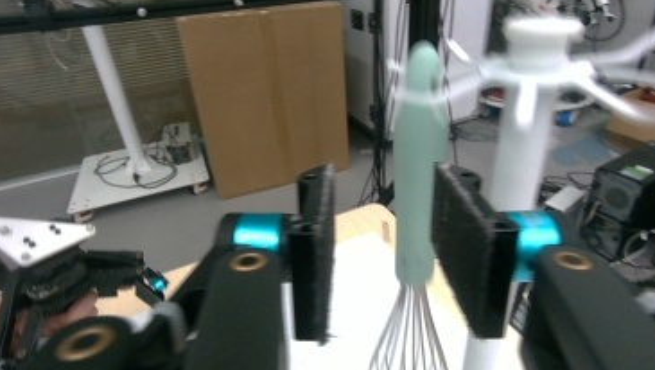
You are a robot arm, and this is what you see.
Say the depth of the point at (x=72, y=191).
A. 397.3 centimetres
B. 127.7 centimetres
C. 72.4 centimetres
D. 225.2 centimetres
D
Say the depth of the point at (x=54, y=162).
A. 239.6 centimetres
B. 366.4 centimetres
A
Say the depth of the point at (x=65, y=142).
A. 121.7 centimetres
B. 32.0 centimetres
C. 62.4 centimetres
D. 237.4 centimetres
D
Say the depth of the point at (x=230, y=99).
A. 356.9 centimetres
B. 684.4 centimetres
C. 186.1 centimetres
C
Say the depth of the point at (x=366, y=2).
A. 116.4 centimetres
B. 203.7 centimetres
B
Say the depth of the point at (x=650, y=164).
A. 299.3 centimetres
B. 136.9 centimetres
B
